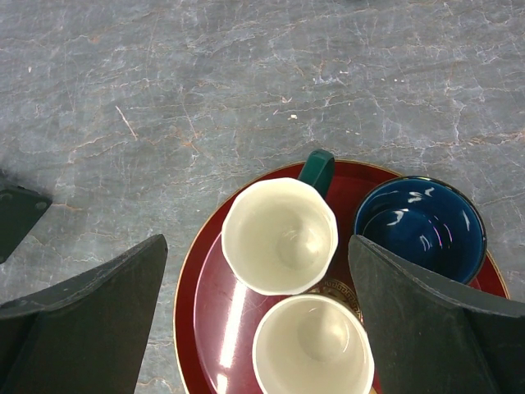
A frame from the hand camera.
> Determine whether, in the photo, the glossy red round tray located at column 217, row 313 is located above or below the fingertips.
below
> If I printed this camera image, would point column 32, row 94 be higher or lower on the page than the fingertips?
higher
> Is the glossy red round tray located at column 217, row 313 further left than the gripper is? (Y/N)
Y
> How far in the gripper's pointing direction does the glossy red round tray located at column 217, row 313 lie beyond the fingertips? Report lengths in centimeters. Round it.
about 5cm
